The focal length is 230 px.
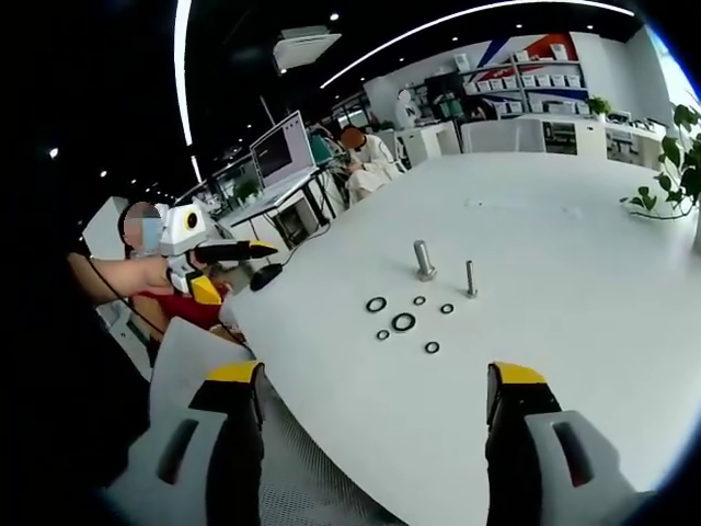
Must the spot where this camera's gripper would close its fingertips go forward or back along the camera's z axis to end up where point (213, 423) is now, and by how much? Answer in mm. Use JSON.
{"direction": "back", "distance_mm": 71}

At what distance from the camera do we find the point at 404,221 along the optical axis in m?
0.599

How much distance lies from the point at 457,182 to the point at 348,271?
19.93 inches

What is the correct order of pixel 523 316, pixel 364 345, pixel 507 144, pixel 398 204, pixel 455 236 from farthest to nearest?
pixel 507 144
pixel 398 204
pixel 455 236
pixel 364 345
pixel 523 316

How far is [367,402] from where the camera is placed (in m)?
0.245

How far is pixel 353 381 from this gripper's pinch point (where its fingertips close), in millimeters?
176

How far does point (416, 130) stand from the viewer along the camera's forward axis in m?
2.981

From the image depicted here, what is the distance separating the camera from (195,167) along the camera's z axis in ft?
11.485

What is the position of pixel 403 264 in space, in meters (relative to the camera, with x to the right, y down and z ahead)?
(0.083, -0.004, 0.445)

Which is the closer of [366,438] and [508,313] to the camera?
[366,438]

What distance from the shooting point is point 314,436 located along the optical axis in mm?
226

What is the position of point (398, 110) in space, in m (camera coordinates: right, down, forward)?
(0.654, -2.720, 3.351)

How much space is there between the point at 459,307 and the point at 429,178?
0.687 m

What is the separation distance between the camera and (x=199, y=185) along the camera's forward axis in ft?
12.011

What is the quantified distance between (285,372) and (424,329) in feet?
0.739

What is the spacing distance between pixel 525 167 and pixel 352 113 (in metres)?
4.167

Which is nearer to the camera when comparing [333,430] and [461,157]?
[333,430]

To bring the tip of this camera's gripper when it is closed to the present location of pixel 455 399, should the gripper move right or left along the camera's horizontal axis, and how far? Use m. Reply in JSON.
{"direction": "right", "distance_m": 0.099}

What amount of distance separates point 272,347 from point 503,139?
3.975 feet

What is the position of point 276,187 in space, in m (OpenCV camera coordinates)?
(-0.316, -0.297, 0.803)

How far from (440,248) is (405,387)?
28.6 cm

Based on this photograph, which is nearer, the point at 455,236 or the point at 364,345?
the point at 364,345

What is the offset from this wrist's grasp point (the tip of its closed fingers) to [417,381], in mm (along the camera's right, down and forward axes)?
(64, 74, 119)

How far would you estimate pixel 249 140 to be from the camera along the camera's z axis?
12.377ft

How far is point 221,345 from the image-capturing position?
0.377 meters

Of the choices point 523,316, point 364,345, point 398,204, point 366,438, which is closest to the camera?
point 366,438

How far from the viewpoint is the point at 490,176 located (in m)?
0.655
